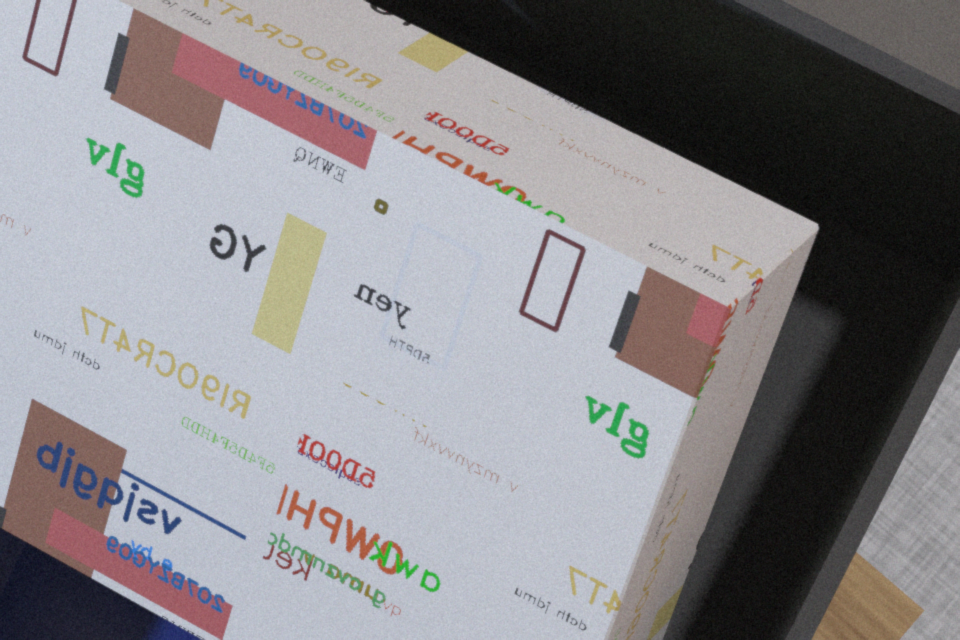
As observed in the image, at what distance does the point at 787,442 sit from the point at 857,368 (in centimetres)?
3.3

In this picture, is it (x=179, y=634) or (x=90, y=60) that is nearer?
(x=90, y=60)

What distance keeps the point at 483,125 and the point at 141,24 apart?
9.2 cm

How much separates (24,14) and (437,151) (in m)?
0.121

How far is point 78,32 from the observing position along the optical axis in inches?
37.09

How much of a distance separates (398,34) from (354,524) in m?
0.131

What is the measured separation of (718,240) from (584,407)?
0.178 ft

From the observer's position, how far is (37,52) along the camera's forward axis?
0.950 m

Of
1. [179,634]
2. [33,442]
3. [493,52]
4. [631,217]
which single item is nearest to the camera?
[631,217]

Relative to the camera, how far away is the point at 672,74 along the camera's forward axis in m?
1.100

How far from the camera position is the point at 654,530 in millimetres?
926

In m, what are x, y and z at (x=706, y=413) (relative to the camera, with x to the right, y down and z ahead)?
(0.057, 0.024, 0.917)

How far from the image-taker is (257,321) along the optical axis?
3.115 feet

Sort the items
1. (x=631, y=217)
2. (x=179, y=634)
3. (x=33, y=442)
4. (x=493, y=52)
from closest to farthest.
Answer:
(x=631, y=217) → (x=33, y=442) → (x=179, y=634) → (x=493, y=52)

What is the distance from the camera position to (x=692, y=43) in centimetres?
106.1

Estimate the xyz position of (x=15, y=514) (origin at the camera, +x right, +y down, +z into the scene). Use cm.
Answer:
(-13.0, 5.4, 100.9)

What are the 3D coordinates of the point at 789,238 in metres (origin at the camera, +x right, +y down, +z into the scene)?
(0.079, -0.021, 0.925)

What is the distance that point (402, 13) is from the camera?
117.6 centimetres

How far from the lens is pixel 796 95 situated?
105.7 centimetres

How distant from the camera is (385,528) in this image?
95.5 cm

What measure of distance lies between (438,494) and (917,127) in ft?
0.619

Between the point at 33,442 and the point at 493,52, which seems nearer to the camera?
the point at 33,442
